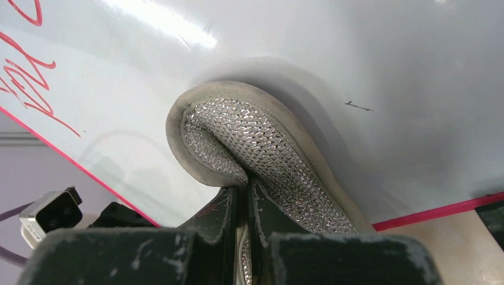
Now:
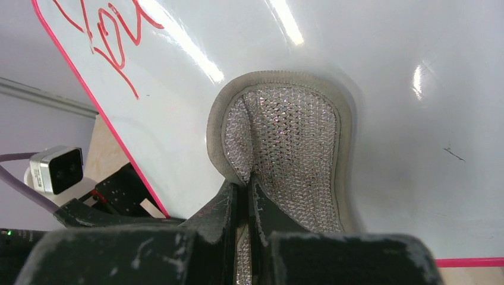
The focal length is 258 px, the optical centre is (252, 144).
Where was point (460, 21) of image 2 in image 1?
out of view
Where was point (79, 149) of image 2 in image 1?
[69, 191]
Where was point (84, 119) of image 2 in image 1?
hidden
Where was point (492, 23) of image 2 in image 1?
out of view
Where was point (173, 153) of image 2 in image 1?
[130, 176]
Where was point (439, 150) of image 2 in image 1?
[342, 107]
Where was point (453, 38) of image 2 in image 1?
out of view
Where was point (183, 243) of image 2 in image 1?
on the gripper
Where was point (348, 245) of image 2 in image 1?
on the gripper
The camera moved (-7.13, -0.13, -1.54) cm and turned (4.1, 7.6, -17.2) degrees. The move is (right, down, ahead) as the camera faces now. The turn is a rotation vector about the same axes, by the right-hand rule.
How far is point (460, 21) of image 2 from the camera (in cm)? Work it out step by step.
In image 1: out of view, so can't triangulate
Estimated depth: about 10.7 cm
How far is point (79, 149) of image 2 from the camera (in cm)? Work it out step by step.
In image 1: (69, 191)
Lens distortion: small
Corrected for the turn = (69, 191) rotated by (-4.1, -7.6, 17.2) degrees = (1, 147)
Disparity in x = 1 - 79 = -78 px
Pixels from centre = 1 - 252 = -251 px
Depth = (focal length * move right - pixels from centre * move ahead) / disparity = (258 * (-7.13) - (-251) * (-1.54)) / (-78) = (-1839.54 - 386.54) / (-78) = -2226.08 / (-78) = 28.5 cm
